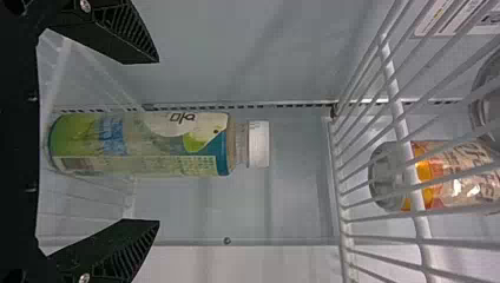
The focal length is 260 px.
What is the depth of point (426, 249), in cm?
16.2
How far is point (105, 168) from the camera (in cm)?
20.5
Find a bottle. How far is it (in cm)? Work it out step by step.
Position in the image: (165, 144)
Edges: (47, 144), (268, 144)
Size in pixels = 268 − 47 = 221 px
Actual size ≈ 17.4 cm
Distance = focal length × actual size ÷ size in pixels = 260 × 17.4 ÷ 221 = 20.5 cm
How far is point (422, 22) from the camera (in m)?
0.228
